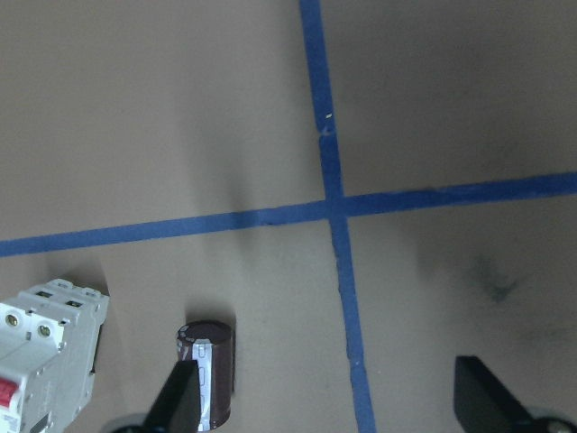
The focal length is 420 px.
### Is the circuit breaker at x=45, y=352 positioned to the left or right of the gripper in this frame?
left

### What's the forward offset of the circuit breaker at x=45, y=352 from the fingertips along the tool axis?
0.046 meters

